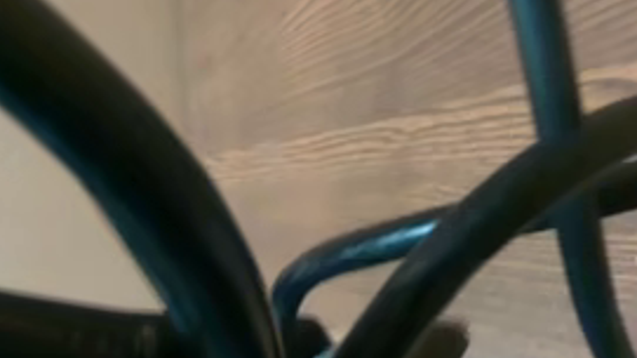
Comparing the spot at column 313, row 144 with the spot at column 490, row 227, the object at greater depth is the spot at column 313, row 144.
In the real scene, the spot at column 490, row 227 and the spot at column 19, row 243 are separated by 92.2 cm, point to point.
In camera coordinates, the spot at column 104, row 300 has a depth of 95.3 cm.
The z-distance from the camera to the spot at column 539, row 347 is 43.9 cm.
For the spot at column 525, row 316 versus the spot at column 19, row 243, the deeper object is the spot at column 19, row 243.
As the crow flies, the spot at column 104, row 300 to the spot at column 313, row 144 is 42.4 cm.
